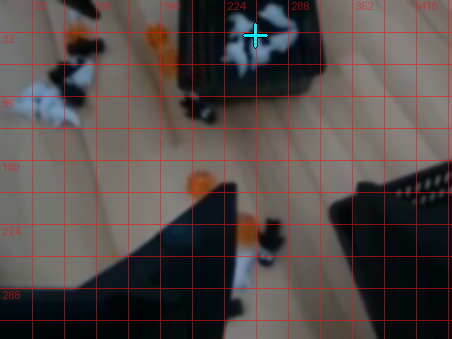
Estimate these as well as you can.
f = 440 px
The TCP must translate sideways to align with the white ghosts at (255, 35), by 13 millimeters left.
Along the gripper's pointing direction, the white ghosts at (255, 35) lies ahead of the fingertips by 301 millimeters.
